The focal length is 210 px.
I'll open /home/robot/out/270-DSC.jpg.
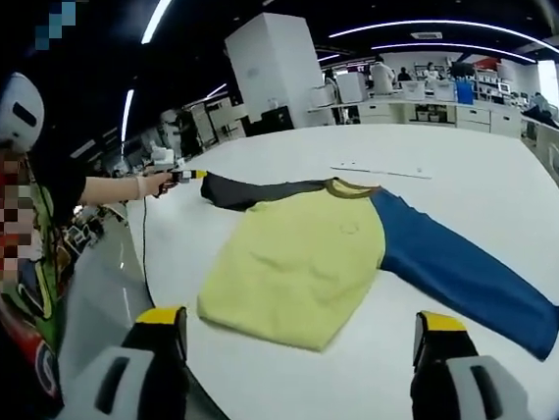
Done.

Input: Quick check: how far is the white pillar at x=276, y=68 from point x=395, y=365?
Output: About 318.9 centimeters, straight-line.
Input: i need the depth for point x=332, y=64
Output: Roughly 484.1 centimeters from the viewpoint.
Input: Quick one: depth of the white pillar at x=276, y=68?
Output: Roughly 245.6 centimeters from the viewpoint.
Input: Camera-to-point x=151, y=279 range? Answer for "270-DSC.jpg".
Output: Maybe 40.1 centimeters.
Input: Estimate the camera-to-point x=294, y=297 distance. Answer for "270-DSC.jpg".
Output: The camera is 25.0 centimeters from point x=294, y=297.
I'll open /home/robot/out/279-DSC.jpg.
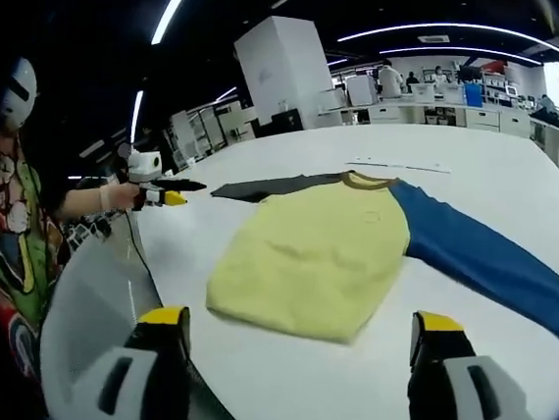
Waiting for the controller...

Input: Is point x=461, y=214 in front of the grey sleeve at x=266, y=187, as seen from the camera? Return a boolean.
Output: true
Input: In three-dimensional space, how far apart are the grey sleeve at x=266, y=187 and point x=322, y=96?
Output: Roughly 258.6 centimeters.
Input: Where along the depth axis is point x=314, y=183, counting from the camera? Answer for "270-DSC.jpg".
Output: Close to 51.8 centimeters.
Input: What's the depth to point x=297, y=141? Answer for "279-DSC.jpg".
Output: Around 101.7 centimeters.
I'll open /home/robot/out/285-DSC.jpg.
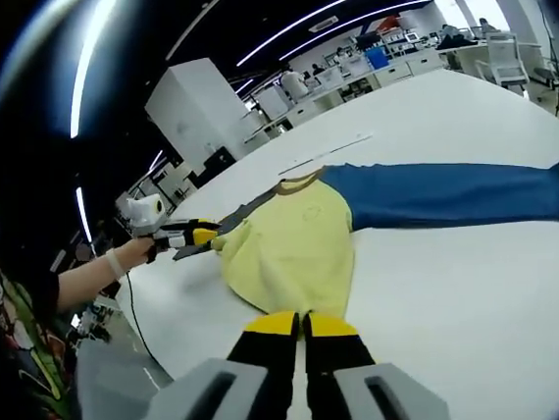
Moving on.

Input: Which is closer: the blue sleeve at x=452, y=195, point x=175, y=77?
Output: The blue sleeve at x=452, y=195 is closer.
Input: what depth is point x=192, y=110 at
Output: I'd say 262.7 centimeters.
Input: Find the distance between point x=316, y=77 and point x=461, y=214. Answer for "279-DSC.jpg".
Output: That's roughly 328.3 centimeters.
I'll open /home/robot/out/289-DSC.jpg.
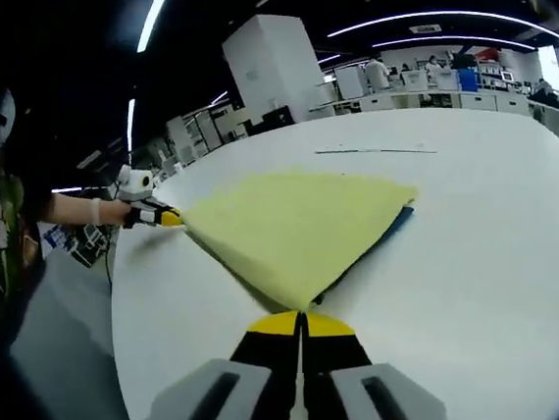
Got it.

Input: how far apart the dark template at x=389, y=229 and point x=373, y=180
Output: Straight line: 11.0 centimeters.
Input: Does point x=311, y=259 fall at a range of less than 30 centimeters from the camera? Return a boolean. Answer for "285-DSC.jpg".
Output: true
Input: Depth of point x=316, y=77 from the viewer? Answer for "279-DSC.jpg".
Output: It's roughly 273.7 centimeters from the lens.
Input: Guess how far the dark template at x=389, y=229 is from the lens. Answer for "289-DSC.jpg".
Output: Approximately 18.6 centimeters.
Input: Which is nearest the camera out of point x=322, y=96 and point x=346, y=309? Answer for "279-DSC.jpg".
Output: point x=346, y=309
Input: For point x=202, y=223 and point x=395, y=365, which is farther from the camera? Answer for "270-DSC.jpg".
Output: Point x=202, y=223 is further away.
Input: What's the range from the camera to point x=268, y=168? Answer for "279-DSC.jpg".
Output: It's roughly 74.0 centimeters from the lens.
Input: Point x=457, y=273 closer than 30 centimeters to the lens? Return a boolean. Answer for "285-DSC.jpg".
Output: true
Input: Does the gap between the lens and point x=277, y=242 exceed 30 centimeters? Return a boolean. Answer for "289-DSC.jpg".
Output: false
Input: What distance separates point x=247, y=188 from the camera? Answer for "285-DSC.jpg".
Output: Around 68.1 centimeters.
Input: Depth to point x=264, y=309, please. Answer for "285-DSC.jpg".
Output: I'd estimate 22.9 centimeters.
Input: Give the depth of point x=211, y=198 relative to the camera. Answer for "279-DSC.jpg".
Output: I'd say 66.4 centimeters.
